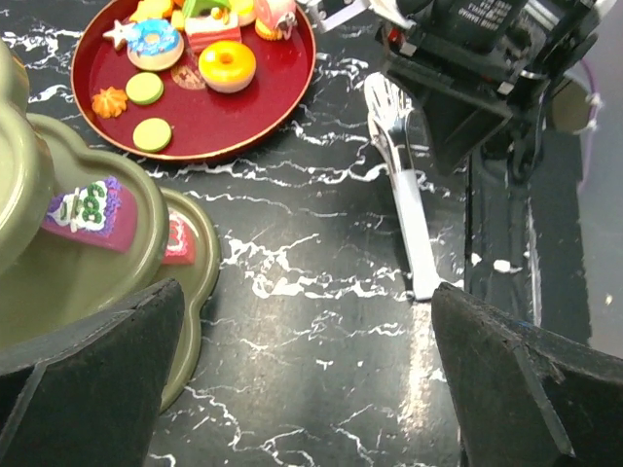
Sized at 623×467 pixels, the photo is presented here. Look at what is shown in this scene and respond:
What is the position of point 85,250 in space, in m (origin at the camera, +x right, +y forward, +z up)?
(-0.166, 0.307, -0.012)

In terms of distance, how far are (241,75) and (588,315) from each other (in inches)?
18.13

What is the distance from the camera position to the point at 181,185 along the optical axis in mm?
483

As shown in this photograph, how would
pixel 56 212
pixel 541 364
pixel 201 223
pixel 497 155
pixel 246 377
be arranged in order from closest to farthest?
pixel 541 364 → pixel 56 212 → pixel 246 377 → pixel 201 223 → pixel 497 155

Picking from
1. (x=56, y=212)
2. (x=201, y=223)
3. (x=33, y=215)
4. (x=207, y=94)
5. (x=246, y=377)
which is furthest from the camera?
(x=207, y=94)

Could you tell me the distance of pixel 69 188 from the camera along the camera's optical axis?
334 millimetres

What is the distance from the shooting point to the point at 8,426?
0.064 meters

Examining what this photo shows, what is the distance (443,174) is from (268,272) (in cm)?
20.1

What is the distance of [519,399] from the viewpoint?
86 mm

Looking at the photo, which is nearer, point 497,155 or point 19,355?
point 19,355

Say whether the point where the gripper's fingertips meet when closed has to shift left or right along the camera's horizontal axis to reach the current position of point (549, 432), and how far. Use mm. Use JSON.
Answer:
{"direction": "right", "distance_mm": 45}

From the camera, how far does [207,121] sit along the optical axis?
510mm

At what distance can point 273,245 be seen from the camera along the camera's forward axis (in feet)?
1.488

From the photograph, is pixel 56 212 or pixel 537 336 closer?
pixel 537 336

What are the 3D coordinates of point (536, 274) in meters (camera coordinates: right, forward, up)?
(0.236, 0.436, -0.043)

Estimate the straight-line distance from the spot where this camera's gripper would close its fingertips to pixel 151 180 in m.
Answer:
0.224

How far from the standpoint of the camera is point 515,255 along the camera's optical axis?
44.6 centimetres

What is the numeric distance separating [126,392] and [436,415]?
13.88 inches

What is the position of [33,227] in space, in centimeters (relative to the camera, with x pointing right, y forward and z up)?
(-13.3, 20.0, 0.3)

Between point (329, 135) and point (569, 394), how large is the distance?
46.0 centimetres

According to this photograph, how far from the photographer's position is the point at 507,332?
95mm

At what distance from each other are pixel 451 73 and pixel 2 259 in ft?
0.940

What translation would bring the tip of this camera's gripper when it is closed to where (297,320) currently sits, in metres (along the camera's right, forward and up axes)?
(-0.012, 0.274, -0.068)

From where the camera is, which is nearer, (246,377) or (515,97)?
(246,377)

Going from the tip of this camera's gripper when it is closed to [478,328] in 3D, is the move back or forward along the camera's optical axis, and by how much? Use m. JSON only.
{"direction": "back", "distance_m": 0.042}

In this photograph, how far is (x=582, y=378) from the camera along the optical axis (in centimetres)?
6.6

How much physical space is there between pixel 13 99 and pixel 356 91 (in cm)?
39.0
